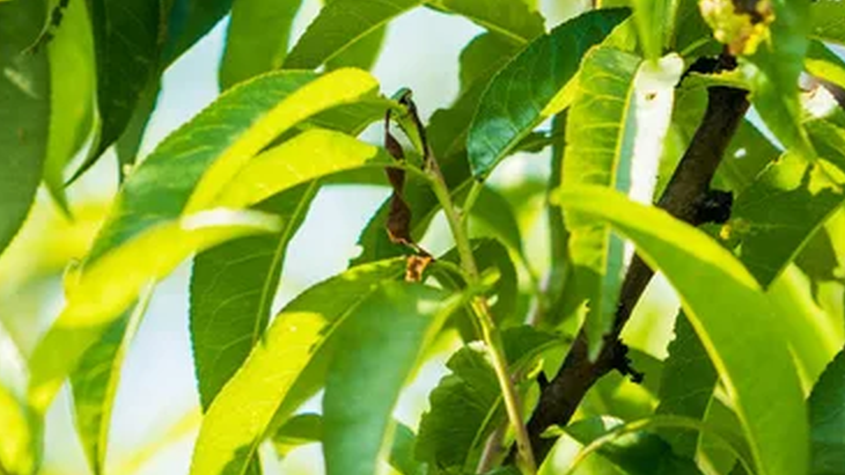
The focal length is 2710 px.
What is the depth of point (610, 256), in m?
0.609
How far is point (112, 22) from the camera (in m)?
0.803
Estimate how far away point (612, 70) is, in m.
0.647
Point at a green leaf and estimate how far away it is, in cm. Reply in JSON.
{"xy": [188, 167], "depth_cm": 62.8}
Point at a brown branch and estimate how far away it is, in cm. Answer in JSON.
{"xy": [633, 290], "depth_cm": 70.0}
